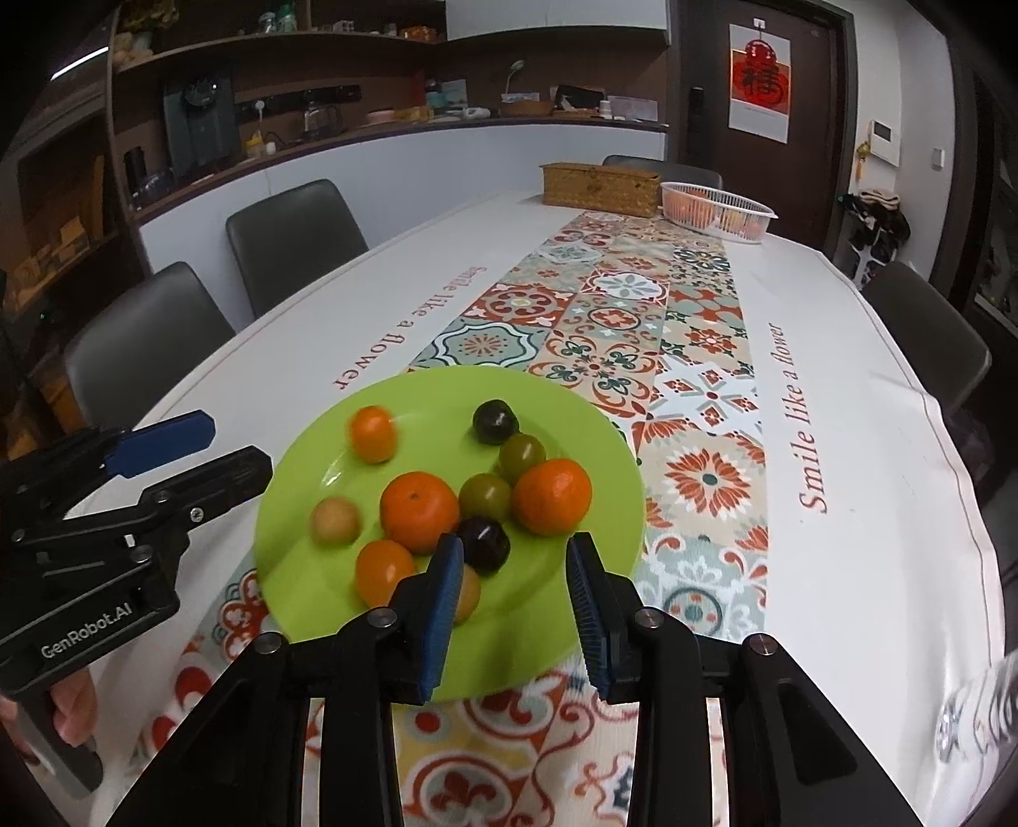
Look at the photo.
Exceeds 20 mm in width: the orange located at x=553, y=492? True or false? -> true
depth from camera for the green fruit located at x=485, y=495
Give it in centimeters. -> 19.3 cm
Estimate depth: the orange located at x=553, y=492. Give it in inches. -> 7.1 in
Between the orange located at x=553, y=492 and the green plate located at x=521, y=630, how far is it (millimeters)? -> 64 mm
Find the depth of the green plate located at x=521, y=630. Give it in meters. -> 0.155 m
